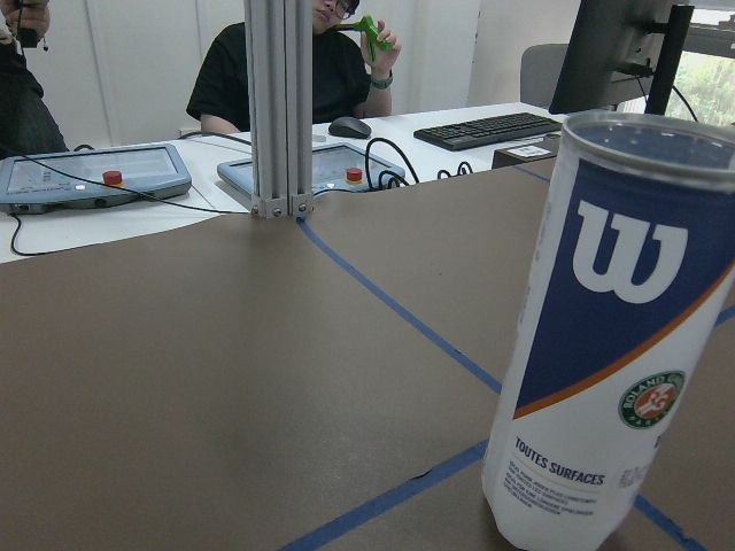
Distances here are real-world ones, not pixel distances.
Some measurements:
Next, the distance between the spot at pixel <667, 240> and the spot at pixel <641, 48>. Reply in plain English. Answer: Estimated: 1173mm.
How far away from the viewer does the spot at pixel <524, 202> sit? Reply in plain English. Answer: Estimated at 711mm.
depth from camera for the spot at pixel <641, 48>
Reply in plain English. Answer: I'd say 1133mm.
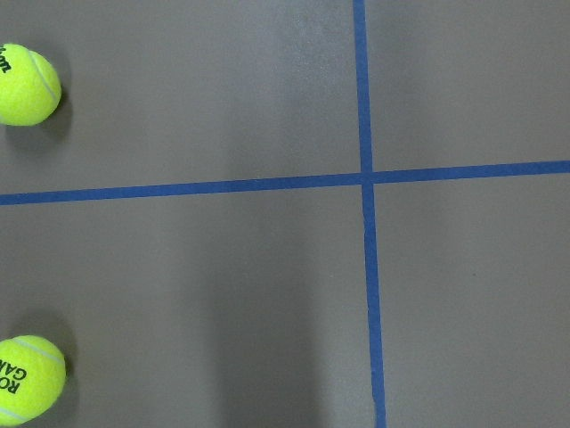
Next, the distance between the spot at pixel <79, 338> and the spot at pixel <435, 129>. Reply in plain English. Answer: Estimated: 364mm.
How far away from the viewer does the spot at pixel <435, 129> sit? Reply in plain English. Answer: Estimated at 346mm.
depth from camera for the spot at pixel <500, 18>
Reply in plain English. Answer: I'd say 344mm.
